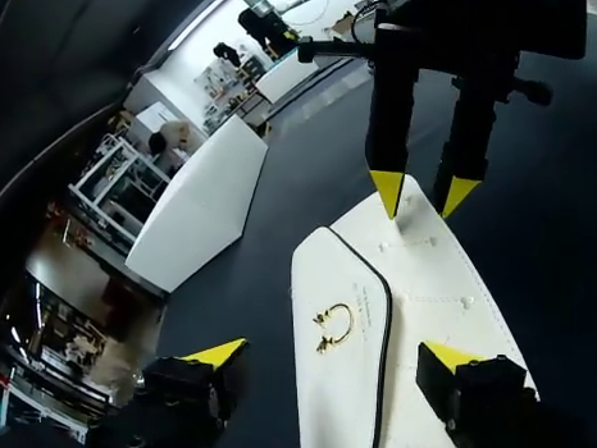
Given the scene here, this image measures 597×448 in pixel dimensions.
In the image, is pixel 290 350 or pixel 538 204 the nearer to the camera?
pixel 538 204

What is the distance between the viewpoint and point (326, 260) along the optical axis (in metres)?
0.210

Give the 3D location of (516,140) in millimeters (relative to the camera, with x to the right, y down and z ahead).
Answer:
(226, -98, 209)

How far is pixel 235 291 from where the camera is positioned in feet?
1.316

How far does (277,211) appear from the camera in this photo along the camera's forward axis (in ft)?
1.522

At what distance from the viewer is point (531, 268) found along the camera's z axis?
13.9 cm

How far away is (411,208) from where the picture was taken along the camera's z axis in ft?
0.602

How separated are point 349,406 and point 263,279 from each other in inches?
10.03

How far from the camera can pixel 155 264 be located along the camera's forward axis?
0.559 metres

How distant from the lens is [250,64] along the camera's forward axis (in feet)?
14.009

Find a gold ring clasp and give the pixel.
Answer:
[333,325]

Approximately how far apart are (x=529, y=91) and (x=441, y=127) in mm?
215

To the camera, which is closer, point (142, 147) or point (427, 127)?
point (427, 127)

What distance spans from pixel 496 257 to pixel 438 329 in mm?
97

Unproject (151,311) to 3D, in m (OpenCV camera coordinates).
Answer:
(-2.240, 1.233, 3.490)

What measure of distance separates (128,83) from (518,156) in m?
5.818

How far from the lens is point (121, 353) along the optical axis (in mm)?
2803

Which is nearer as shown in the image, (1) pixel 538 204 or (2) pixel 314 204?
(1) pixel 538 204
